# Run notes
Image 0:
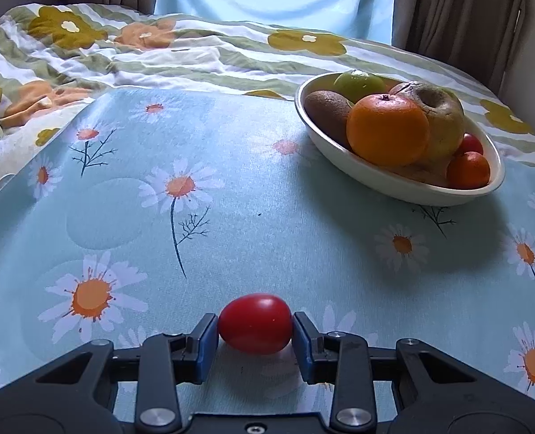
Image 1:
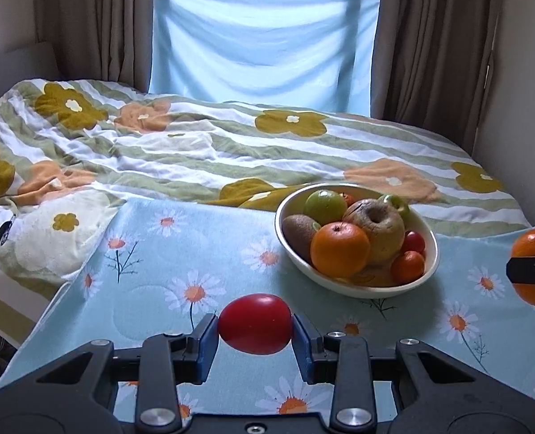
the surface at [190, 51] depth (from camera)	1488 millimetres
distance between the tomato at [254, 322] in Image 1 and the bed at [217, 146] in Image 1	935 millimetres
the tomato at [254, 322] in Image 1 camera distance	135 millimetres
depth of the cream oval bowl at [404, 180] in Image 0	200 millimetres
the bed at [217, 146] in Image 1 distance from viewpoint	1018 millimetres
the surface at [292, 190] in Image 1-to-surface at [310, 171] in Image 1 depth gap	140 millimetres
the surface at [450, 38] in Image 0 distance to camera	1147 millimetres
